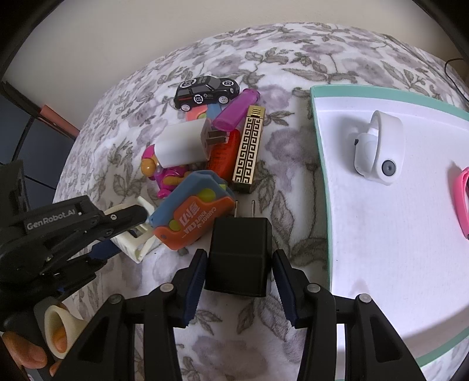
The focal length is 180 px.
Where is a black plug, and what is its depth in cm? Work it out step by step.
Position in the image: (240, 256)
Endpoints: (236, 294), (246, 217)
Apparent size = sqrt((246 - 236)^2 + (294 - 217)^2) = 78 px
Real size: about 5.0 cm
Distance = focal length * real size / apparent size = 180 * 5.0 / 78 = 11.5 cm
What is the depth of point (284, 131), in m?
0.153
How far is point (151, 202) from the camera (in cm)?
18.6
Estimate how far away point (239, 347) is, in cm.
11.4
